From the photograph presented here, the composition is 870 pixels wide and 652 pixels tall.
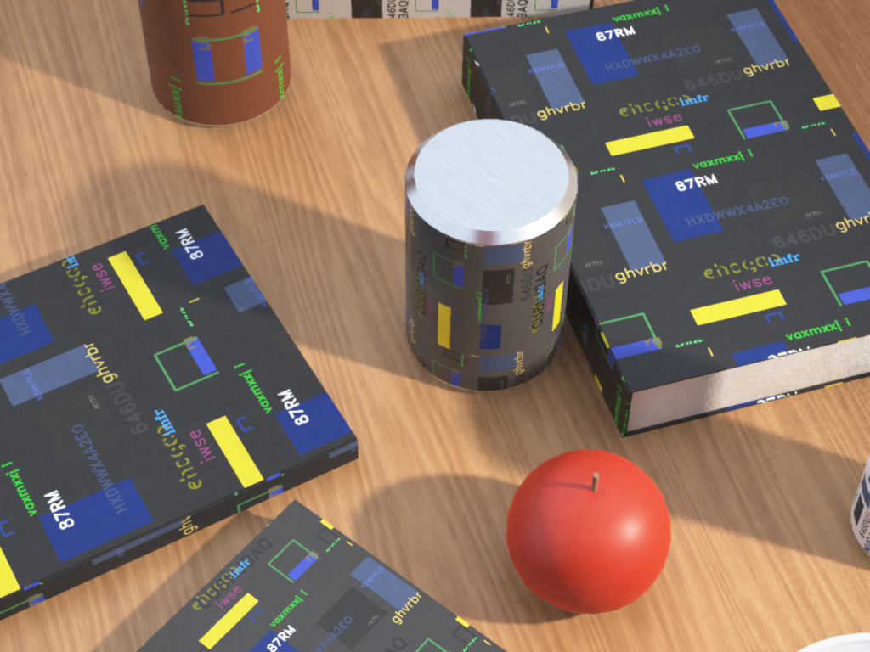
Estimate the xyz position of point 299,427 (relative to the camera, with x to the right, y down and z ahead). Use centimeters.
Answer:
(-6.0, 4.5, 79.3)

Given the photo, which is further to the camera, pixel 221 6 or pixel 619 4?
pixel 619 4

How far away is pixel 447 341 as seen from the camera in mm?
798

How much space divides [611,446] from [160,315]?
0.715 ft

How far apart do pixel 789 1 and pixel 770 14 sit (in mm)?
1147

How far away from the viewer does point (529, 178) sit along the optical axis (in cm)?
75.8

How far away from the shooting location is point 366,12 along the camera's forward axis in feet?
3.224

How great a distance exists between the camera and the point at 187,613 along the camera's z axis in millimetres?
731

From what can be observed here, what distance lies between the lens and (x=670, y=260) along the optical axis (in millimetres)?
830

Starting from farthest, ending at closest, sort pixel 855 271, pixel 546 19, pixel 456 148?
1. pixel 546 19
2. pixel 855 271
3. pixel 456 148

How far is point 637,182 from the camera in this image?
862 mm

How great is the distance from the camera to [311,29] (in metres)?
0.980

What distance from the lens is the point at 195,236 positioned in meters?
0.864

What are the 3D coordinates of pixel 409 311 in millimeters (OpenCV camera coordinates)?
(-11, -7, 813)

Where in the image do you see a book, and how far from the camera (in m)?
(695, 200), 0.854 m

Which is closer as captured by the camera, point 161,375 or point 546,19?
point 161,375

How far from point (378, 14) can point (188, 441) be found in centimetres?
30.7

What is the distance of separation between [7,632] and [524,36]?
0.402m
